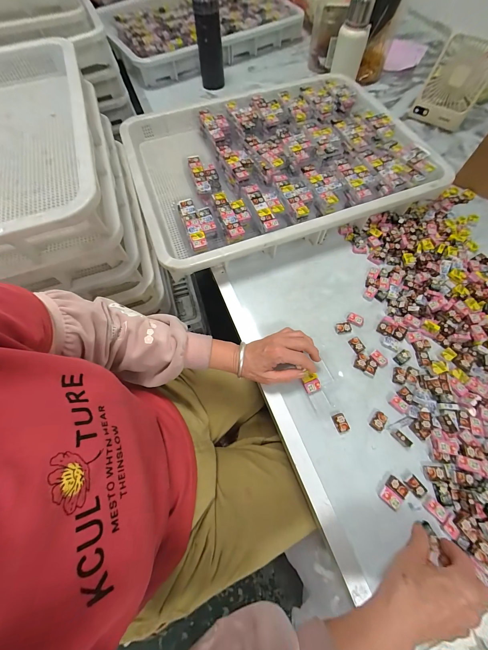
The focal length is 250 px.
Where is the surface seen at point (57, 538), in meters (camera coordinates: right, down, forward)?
(-0.123, 0.140, 0.164)

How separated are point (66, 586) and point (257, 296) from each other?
415mm

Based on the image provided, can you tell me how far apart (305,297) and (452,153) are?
23.98 inches

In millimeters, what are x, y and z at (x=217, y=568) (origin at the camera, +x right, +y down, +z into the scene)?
(-37, 346, 354)

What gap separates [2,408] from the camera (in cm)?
16.8

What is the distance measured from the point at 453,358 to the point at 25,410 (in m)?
0.562

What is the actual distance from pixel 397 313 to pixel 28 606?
534 mm

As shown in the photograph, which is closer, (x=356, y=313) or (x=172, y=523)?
(x=172, y=523)

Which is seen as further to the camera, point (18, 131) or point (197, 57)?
point (197, 57)

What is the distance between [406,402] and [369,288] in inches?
8.29

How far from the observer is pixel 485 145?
507mm

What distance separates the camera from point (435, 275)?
0.476 meters

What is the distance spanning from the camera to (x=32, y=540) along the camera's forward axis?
0.499 ft

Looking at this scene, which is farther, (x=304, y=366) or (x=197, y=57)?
(x=197, y=57)

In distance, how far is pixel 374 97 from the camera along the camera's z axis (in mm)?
768

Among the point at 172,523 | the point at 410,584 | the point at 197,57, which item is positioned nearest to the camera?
the point at 410,584

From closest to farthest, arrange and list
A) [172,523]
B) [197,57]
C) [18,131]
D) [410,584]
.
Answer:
[410,584], [172,523], [18,131], [197,57]

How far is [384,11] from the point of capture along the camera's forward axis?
708mm

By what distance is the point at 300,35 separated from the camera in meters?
0.893

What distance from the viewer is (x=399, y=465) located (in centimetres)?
35.9

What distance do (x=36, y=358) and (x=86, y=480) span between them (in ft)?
0.343

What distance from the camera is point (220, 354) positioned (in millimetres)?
383

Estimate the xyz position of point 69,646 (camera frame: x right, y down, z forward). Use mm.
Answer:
(-99, 183, 142)
